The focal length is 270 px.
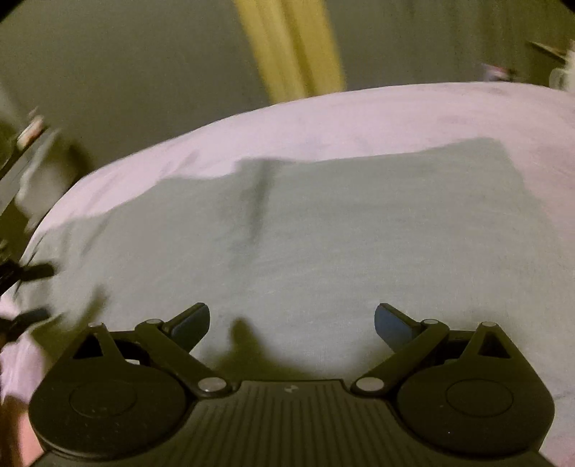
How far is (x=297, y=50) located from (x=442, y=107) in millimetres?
804

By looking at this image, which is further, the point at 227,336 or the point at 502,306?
the point at 227,336

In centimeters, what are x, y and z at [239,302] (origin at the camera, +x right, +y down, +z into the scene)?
(-3.9, 4.2, 19.1)

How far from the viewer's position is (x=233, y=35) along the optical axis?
787 millimetres

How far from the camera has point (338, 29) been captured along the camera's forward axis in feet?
2.476

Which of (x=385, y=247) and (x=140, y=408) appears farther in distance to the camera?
(x=385, y=247)

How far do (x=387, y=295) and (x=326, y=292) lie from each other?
0.132 ft

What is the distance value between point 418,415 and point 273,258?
0.536 feet

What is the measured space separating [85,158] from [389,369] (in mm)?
1856

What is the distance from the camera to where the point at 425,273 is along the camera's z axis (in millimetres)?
158

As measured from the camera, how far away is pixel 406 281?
0.160 metres

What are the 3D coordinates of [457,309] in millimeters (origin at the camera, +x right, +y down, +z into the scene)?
(100, 39, 136)

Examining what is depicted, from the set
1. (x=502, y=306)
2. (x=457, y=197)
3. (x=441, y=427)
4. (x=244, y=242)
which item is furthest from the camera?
(x=244, y=242)

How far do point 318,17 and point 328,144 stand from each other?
0.850m

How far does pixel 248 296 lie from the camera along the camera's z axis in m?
0.191

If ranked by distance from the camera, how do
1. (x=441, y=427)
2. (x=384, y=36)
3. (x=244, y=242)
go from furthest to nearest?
(x=384, y=36)
(x=244, y=242)
(x=441, y=427)

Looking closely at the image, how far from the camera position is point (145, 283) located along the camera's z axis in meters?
0.239

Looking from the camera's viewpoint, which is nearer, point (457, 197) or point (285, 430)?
point (285, 430)

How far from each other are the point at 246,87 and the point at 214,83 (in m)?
0.144

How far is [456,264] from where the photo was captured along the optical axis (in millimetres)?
153

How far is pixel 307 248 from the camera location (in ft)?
0.640

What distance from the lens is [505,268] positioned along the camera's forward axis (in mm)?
136

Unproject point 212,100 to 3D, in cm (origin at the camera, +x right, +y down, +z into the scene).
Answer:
(-35.4, -63.8, 100.8)
